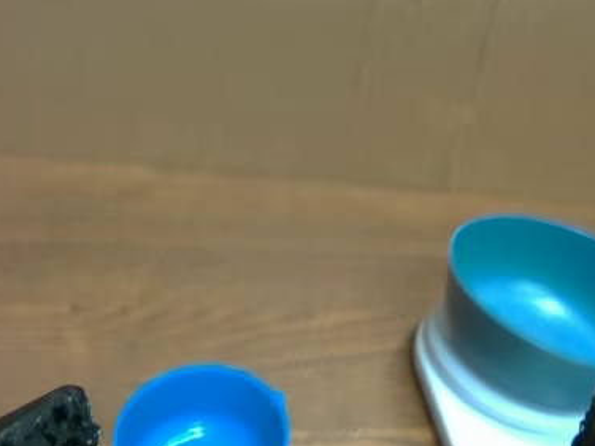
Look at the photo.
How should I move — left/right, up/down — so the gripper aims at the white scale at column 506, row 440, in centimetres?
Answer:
10.2 centimeters to the right / 19.0 centimeters down.
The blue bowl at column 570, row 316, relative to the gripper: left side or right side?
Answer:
Right.
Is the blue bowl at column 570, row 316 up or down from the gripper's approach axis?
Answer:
Down.
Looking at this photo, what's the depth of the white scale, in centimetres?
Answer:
32.6 centimeters.
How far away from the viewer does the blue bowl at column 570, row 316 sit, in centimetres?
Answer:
42.0 centimeters.
